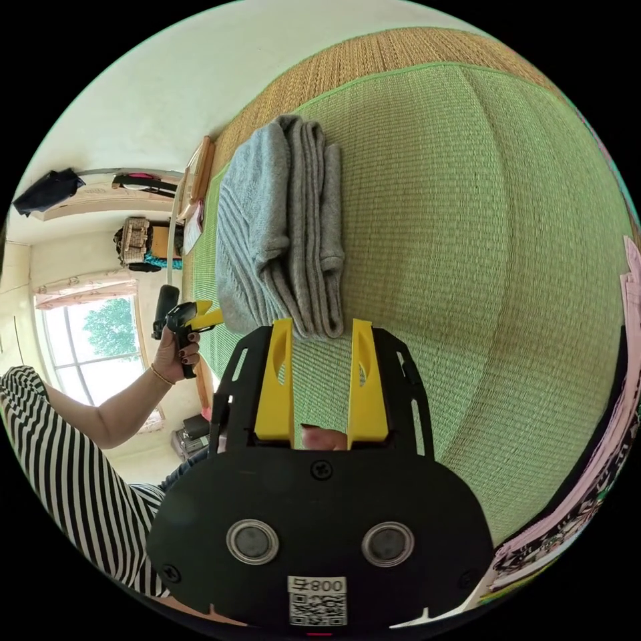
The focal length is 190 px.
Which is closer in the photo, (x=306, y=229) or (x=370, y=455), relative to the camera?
(x=370, y=455)

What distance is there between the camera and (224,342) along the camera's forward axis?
0.53 m

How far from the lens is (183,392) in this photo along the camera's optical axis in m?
2.93

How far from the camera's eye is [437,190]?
0.486ft

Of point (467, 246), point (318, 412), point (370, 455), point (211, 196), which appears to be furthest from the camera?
point (211, 196)

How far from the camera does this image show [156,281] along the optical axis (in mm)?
2222

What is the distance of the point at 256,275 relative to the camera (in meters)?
0.22

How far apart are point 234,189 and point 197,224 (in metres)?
0.56

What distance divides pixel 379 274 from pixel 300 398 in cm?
24.7

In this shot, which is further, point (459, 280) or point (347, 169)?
point (347, 169)

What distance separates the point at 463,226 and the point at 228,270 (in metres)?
0.34

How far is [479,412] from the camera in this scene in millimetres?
143

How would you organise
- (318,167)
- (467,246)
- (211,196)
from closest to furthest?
(467,246)
(318,167)
(211,196)

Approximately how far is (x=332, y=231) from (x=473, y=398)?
24.9 cm

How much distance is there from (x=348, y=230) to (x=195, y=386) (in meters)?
4.09

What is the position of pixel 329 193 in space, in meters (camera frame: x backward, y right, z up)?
(-0.216, 0.007, 0.176)

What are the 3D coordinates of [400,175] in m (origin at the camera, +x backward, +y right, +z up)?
(-0.171, 0.091, 0.178)

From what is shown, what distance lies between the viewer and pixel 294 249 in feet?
0.68

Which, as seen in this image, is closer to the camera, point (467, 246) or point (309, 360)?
point (467, 246)

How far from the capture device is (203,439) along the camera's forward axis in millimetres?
2901

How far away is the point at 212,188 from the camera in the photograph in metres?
0.54

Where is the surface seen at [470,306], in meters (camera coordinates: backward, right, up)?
(-0.148, 0.141, 0.018)

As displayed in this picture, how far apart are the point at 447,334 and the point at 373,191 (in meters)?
0.19
